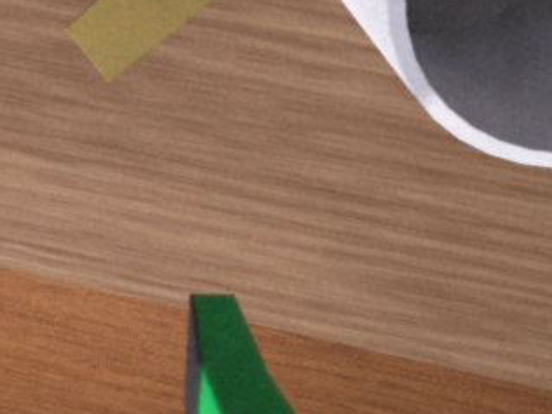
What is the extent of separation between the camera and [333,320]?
0.28 meters

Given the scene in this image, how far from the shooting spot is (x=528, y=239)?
260 millimetres

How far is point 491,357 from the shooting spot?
0.966 feet

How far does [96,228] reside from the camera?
25.1 cm

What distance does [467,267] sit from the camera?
0.875 ft

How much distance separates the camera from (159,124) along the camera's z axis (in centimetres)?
22.6

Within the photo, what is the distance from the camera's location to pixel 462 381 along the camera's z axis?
1.50m

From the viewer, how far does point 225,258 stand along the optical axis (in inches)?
10.29
